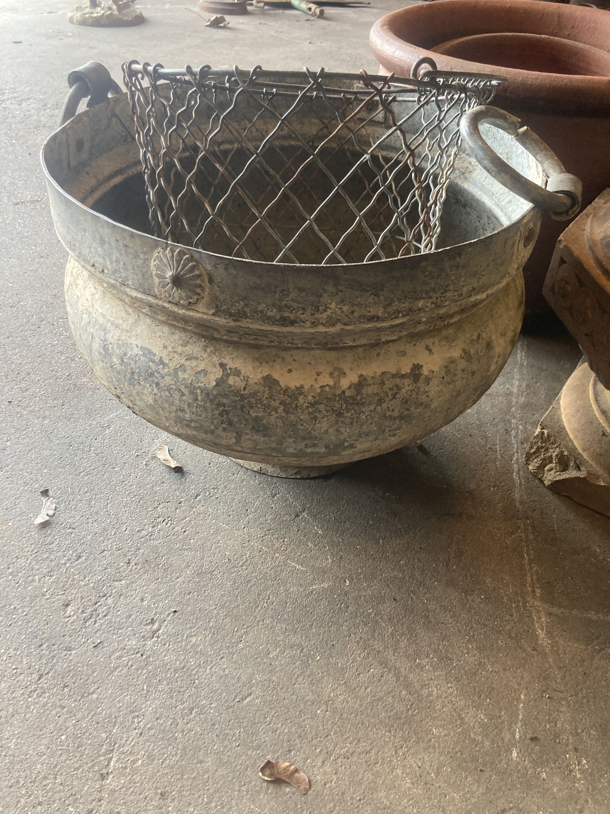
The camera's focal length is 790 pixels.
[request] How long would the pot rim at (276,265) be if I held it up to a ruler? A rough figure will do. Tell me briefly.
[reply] Roughly 400mm.
